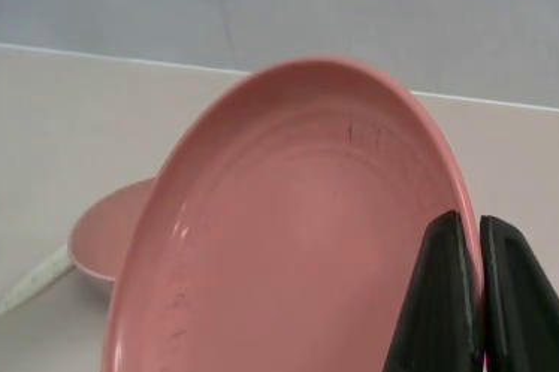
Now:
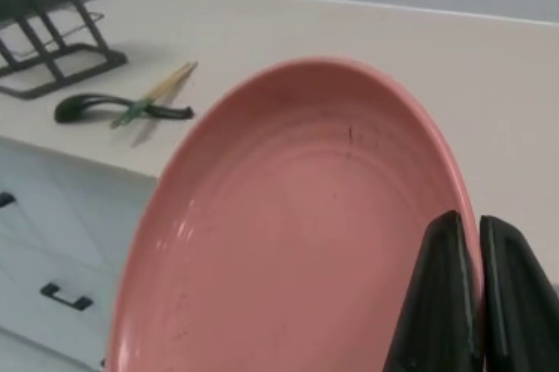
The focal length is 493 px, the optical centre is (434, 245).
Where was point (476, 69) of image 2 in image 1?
hidden
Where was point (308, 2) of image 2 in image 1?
[133, 68]
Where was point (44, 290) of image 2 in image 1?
out of view
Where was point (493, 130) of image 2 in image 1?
hidden
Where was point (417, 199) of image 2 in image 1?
moved
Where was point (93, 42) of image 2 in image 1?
out of view
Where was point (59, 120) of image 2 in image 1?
out of view
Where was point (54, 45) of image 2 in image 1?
out of view
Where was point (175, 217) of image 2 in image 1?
moved
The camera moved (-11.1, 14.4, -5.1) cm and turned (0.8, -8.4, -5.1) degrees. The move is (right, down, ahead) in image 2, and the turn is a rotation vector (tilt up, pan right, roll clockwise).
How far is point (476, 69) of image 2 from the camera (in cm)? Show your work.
In image 1: hidden, so can't triangulate
Depth ≈ 68.4 cm
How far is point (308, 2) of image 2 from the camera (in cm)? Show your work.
In image 1: (133, 68)
Lens distortion: small
With the camera's turn undone = (133, 68) rotated by (-0.8, 8.4, 5.1) degrees = (241, 67)
Disparity in x = 241 − 308 = -67 px
Pixels from centre = 241 − 434 = -193 px
Depth = (focal length × move right − pixels from centre × move ahead) / disparity = (493 × (-11.1) − (-193) × (-5.1)) / (-67) = (-5472.3 − 984.3) / (-67) = -6456.6 / (-67) = 96.4 cm
